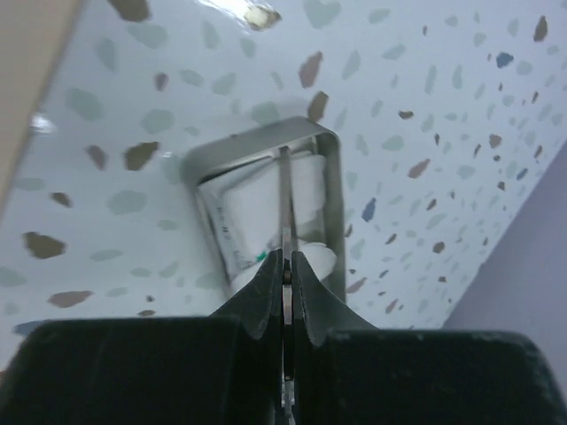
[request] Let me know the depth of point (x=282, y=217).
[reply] Approximately 22.5 cm.
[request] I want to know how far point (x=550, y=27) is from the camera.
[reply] Approximately 27.2 cm.
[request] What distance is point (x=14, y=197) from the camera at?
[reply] Approximately 16.1 cm.
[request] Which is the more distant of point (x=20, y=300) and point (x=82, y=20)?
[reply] Point (x=20, y=300).
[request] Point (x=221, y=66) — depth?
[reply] Approximately 17.5 cm.
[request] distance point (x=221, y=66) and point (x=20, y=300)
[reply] Approximately 16.6 cm.
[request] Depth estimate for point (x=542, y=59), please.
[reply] Approximately 28.7 cm.
